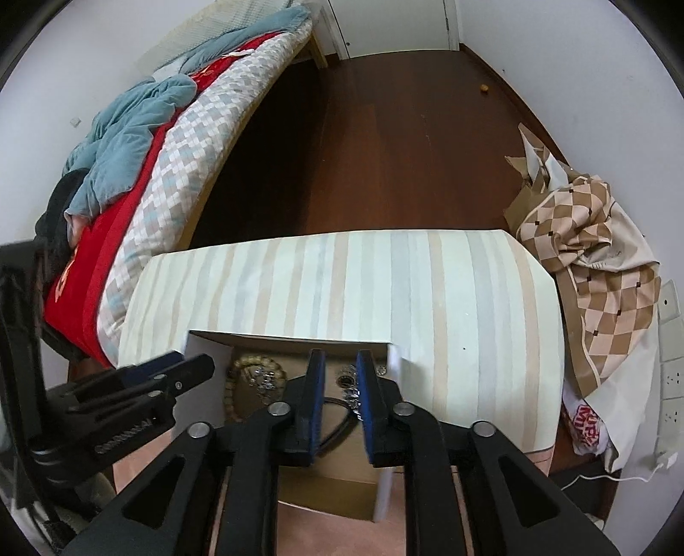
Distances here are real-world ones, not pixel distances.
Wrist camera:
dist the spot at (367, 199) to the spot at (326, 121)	60.7 cm
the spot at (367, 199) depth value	86.0 cm
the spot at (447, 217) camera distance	75.8 cm
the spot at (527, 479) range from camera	4.1 cm
